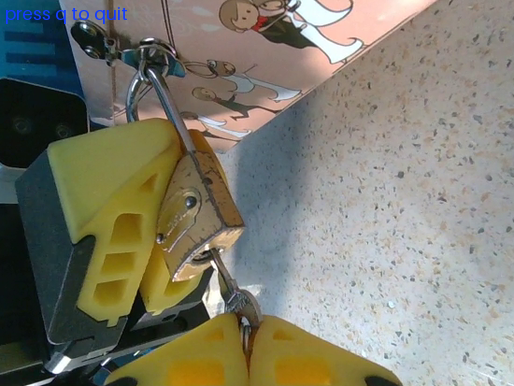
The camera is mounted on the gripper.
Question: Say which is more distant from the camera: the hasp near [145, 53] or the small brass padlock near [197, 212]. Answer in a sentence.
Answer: The farther one is the hasp.

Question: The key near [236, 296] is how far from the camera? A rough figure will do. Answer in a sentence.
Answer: It's roughly 0.09 meters from the lens.

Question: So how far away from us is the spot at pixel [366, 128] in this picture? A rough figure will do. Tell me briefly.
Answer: About 0.19 meters.

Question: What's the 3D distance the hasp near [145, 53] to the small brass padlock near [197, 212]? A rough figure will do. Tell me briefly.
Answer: Roughly 0.06 meters.

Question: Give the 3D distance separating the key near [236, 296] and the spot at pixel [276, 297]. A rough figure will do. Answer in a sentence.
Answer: They're about 0.22 meters apart.

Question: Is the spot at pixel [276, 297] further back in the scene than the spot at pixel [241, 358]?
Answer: yes

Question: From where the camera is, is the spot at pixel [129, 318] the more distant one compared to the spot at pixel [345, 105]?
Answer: no

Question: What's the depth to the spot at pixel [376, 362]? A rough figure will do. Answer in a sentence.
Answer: It's roughly 0.19 meters from the lens.

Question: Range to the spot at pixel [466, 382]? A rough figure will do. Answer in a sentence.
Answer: That's 0.14 meters.

